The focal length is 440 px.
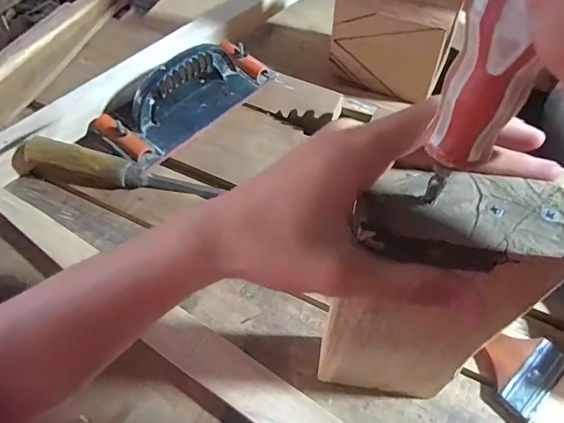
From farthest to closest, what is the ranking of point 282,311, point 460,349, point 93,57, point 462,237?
point 93,57, point 282,311, point 460,349, point 462,237

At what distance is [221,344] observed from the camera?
37.9cm

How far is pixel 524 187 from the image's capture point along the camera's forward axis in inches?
7.94

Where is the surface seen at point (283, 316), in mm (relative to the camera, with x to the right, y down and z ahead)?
(2, 98, 413)

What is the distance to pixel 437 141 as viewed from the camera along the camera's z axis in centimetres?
15.9

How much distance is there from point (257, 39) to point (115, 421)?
21.69 inches

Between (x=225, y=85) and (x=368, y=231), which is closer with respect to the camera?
(x=368, y=231)

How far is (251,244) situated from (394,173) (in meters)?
0.07

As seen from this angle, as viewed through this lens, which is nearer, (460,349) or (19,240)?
(460,349)

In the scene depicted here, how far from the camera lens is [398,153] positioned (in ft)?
0.62

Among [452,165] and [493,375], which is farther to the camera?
[493,375]

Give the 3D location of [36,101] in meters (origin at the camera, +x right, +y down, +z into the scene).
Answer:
(-0.308, -0.139, 0.556)

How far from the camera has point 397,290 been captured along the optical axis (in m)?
0.19

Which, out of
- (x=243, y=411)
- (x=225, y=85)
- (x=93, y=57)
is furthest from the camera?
(x=93, y=57)

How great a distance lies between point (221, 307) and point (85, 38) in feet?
1.50

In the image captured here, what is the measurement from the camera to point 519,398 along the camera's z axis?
362mm

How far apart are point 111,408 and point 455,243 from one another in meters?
0.33

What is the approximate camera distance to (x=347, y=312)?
260 mm

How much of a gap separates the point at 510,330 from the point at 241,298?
255 millimetres

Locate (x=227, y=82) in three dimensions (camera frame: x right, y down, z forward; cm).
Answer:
(-7.0, -16.8, 57.4)

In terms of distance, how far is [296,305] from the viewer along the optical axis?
0.42 meters

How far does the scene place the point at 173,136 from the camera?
525 mm
